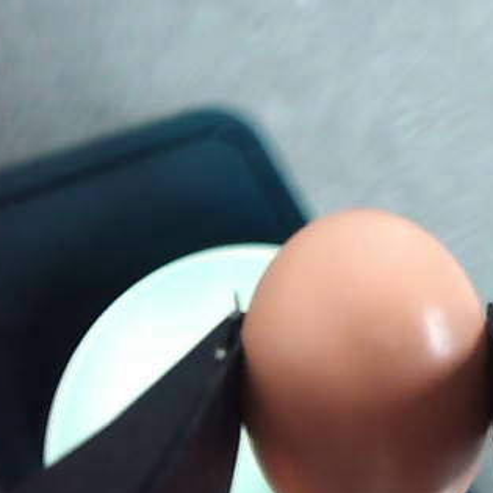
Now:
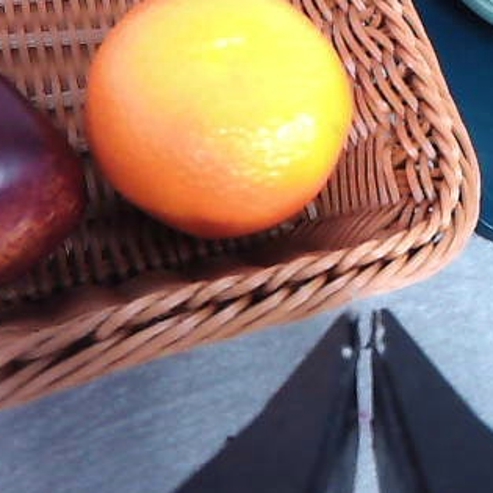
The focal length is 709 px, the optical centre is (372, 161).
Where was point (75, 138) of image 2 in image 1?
out of view
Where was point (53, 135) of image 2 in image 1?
out of view
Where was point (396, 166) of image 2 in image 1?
out of view
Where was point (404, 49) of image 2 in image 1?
out of view
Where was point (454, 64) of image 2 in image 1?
out of view
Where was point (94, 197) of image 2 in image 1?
out of view
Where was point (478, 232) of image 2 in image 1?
out of view
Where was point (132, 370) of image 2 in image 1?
out of view
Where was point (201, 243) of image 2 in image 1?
out of view
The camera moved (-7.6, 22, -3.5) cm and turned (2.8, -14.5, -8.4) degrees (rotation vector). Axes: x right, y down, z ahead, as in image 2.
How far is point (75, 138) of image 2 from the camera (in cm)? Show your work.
Match in image 1: out of view, so can't triangulate
Depth ≈ 23.6 cm
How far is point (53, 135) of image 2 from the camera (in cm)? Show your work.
Match in image 1: out of view, so can't triangulate
Depth ≈ 18.4 cm
